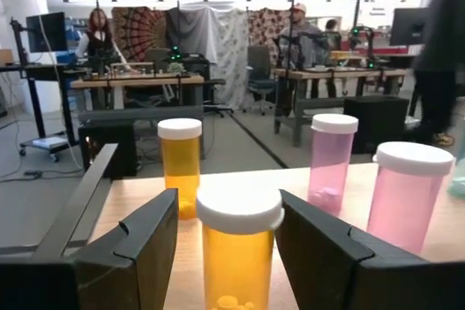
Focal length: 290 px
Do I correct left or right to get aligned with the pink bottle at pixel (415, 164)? right
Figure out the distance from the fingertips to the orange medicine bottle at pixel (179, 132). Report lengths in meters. 0.075
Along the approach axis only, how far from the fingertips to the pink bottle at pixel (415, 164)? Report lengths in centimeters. 1.1
